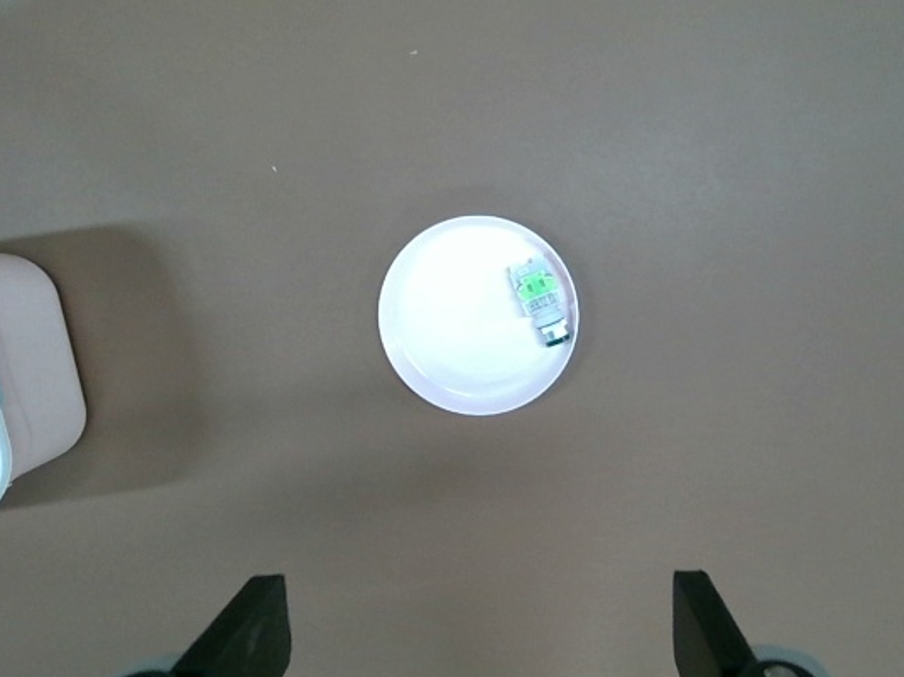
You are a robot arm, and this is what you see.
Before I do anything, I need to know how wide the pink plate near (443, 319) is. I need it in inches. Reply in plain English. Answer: Measured across, the pink plate near (443, 319) comes to 7.3 inches.
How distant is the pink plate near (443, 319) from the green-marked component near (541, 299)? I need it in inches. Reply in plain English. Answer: Going straight from the green-marked component near (541, 299) to the pink plate near (443, 319) covers 3.9 inches.
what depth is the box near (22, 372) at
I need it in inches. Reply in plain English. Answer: The depth of the box near (22, 372) is 21.3 inches.
